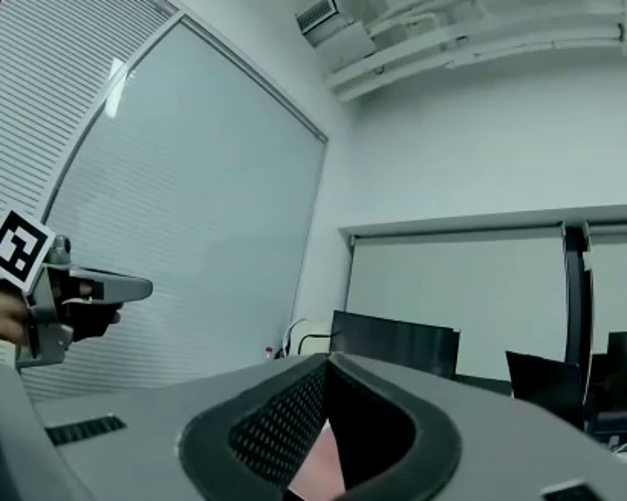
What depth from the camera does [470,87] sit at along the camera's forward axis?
1.207m

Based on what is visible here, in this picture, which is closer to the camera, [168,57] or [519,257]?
[168,57]

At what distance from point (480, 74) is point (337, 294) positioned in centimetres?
194.2

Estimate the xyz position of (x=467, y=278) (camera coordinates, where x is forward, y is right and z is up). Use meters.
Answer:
(1.097, 0.827, -0.161)

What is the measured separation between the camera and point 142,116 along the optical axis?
73.0cm

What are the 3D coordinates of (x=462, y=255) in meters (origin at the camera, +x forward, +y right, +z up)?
(1.145, 0.831, -0.036)

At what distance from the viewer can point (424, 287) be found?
1.242 metres

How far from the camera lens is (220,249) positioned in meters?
0.995

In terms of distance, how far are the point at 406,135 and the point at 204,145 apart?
4.355 ft

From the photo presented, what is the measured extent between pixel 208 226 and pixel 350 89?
4.856 feet

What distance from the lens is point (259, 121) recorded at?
1.148 meters

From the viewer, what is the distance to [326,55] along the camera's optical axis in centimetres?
148.5

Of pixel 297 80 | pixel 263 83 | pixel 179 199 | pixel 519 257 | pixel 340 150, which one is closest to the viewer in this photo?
pixel 179 199

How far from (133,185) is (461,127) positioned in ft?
5.794

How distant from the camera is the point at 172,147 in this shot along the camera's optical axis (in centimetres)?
83.0

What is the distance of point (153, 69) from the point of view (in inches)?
28.56

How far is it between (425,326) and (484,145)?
108.8cm

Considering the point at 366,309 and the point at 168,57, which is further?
the point at 366,309

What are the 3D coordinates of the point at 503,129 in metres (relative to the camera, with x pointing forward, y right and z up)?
(1.006, 1.116, 0.713)

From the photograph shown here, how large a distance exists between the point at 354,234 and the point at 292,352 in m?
0.935

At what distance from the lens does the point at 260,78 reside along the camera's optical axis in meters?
1.113

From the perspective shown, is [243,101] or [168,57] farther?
[243,101]

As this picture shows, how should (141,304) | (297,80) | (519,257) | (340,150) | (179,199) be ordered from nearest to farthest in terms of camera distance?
(141,304) → (179,199) → (519,257) → (297,80) → (340,150)
